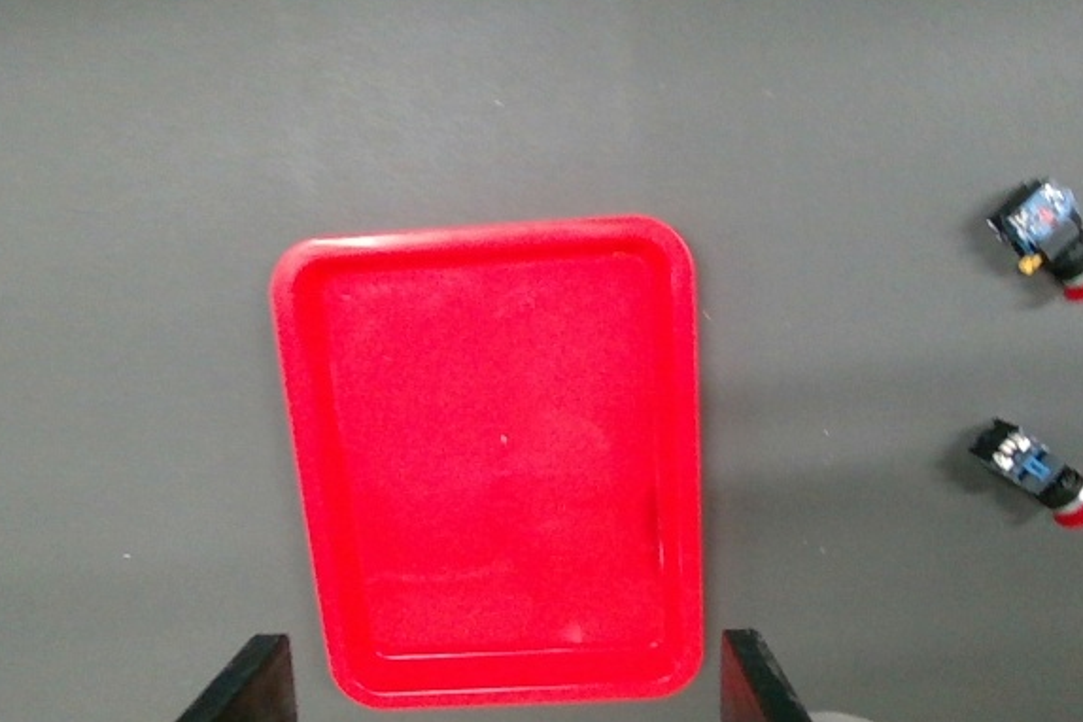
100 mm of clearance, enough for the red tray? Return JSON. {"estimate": false}
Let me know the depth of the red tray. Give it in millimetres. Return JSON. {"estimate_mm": 504}
